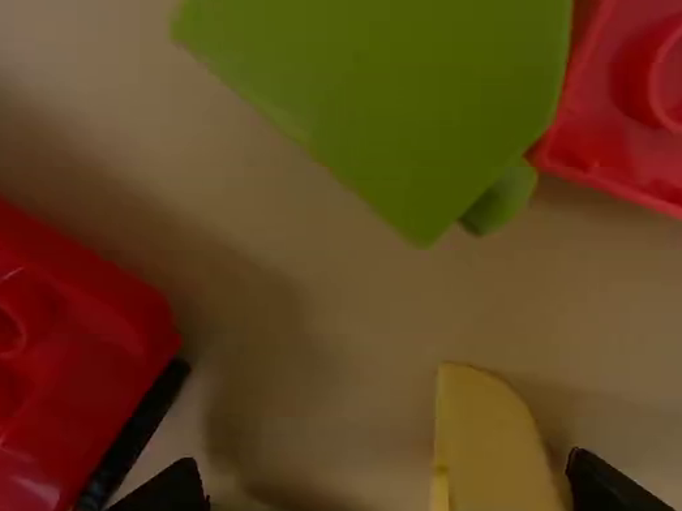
How far away is the green bin-like block from the hand's fingertips (meters)? Format: JSON
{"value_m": 0.073}
